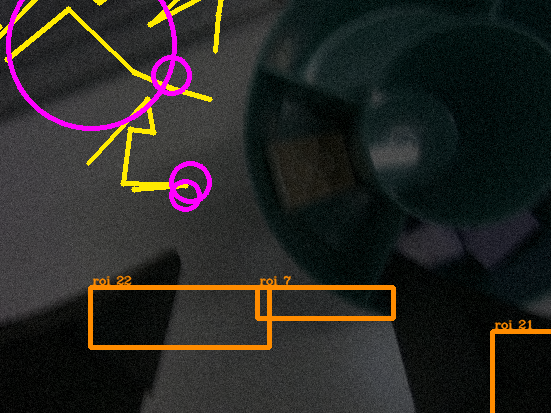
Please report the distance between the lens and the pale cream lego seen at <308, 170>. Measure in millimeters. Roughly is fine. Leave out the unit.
156

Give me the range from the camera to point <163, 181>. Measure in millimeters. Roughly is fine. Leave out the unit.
242

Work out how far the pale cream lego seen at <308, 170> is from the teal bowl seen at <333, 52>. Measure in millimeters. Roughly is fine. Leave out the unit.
61

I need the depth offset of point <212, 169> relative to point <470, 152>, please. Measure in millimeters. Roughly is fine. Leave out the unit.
80

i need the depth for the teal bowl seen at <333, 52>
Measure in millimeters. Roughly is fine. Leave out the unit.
168

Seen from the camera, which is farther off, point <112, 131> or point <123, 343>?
point <112, 131>

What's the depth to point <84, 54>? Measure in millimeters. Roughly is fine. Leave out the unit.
265

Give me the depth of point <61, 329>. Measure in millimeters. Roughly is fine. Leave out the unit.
71

